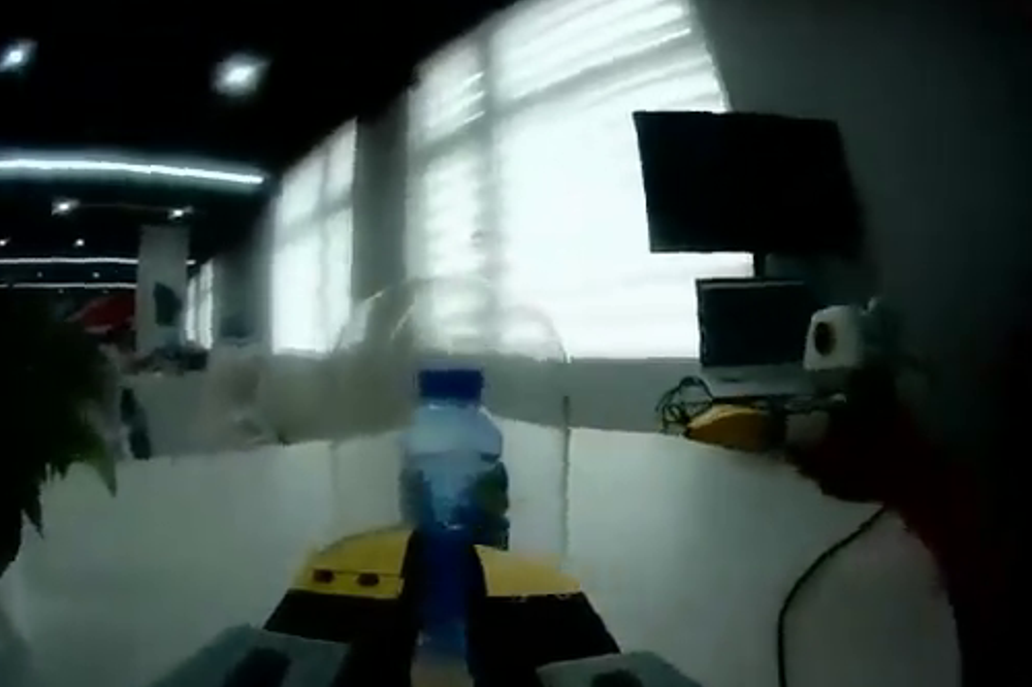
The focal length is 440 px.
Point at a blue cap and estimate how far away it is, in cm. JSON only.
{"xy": [440, 384], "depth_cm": 26.3}
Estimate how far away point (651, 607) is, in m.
0.310
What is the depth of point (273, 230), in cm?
413.5
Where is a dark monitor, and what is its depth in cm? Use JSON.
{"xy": [739, 182], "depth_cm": 85.8}
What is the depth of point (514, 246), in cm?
189.5
